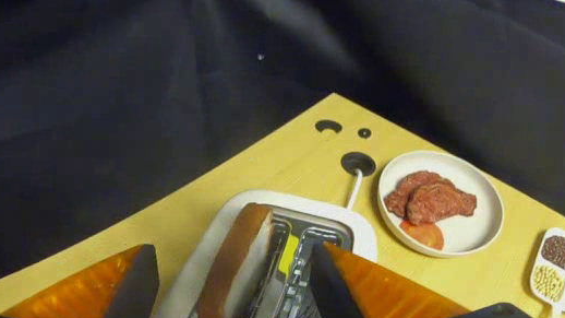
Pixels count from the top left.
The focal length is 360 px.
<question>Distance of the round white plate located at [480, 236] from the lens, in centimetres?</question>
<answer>45.0 cm or so.</answer>
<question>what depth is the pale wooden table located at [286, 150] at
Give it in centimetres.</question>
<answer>Its depth is about 57.3 cm.</answer>
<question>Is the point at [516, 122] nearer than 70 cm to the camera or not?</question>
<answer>yes</answer>
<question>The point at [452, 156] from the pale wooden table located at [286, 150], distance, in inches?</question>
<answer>10.7 in or so.</answer>
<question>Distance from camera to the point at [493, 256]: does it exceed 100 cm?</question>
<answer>no</answer>
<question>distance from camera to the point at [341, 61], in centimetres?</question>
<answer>About 69.0 cm.</answer>
